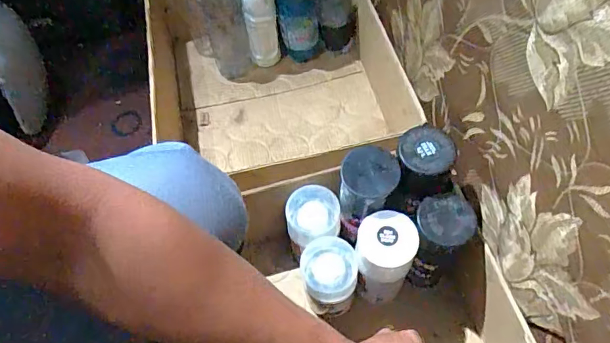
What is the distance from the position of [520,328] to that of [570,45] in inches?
11.10

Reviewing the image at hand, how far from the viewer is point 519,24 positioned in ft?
1.40

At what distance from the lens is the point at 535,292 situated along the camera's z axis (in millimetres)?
458

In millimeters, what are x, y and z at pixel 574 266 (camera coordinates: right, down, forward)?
(240, 84, 403)

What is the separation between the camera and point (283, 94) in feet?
2.58

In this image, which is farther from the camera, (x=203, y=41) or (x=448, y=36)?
(x=203, y=41)

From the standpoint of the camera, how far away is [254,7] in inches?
27.87

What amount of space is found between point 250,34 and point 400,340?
54.5 cm

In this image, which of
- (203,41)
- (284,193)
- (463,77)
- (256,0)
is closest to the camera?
(463,77)

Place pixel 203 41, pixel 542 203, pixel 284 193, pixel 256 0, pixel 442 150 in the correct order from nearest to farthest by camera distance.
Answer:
1. pixel 542 203
2. pixel 442 150
3. pixel 284 193
4. pixel 256 0
5. pixel 203 41

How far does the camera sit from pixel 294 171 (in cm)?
54.6

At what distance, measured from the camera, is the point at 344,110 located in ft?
2.51

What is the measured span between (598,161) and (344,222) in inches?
10.33

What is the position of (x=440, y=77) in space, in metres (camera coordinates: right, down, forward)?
(0.171, -0.120, 0.575)

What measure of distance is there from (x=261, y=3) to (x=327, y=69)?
16.8 cm

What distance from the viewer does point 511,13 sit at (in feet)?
1.43

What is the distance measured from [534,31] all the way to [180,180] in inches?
13.36

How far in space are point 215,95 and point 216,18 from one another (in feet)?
0.42

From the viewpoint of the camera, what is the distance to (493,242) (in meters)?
0.52

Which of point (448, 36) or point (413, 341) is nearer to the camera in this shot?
point (413, 341)

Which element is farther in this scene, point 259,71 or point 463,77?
point 259,71

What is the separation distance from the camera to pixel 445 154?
477 millimetres

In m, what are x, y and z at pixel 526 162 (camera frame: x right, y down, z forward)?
(0.217, -0.009, 0.443)
